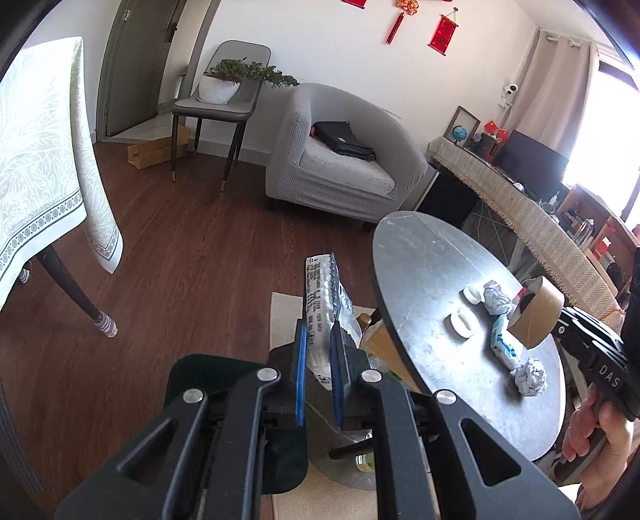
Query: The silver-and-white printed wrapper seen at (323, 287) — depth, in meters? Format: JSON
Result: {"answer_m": 0.140}
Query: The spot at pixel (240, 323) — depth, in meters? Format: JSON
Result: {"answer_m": 0.719}
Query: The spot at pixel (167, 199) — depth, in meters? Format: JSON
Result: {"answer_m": 0.996}
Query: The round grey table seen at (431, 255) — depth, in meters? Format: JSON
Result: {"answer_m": 0.337}
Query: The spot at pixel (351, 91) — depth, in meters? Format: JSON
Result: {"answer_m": 1.263}
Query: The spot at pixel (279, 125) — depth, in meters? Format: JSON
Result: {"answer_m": 1.382}
